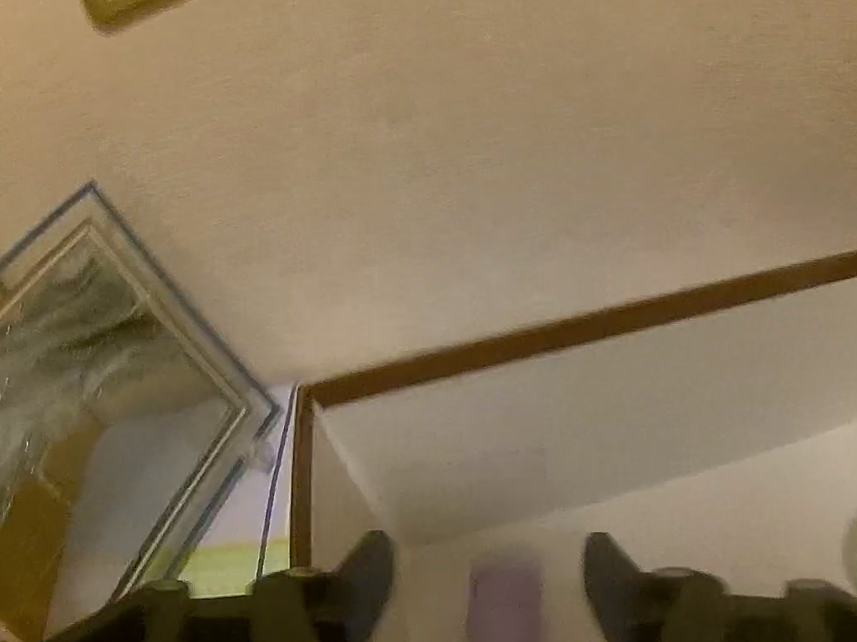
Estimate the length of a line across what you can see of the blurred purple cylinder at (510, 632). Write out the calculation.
Real span ≈ 3.3 cm
Opposite edges: (465, 632), (542, 632)
Apparent span = 542 - 465 = 77 px
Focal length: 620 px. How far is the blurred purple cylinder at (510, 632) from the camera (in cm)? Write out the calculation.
Depth = focal length × real span / apparent span = 620 × 3.3 / 77 = 26.6 cm
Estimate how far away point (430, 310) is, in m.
0.370
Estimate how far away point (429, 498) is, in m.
0.263
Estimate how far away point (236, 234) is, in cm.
31.5
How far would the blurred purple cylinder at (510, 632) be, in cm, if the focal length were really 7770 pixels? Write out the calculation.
Depth = focal length × real span / apparent span = 7770 × 3.3 / 77 = 333.0 cm
